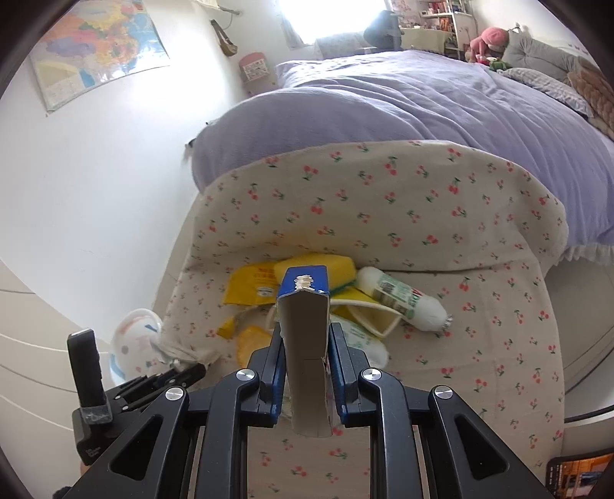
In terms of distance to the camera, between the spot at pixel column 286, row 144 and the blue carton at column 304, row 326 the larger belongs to the spot at pixel column 286, row 144.
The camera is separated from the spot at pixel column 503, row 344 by 19 centimetres.
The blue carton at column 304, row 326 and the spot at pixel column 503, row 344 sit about 25 centimetres from each other.
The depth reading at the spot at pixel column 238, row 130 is 24 centimetres.
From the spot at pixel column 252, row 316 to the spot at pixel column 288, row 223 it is 14 centimetres.
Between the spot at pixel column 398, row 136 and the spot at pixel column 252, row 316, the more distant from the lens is the spot at pixel column 252, row 316.
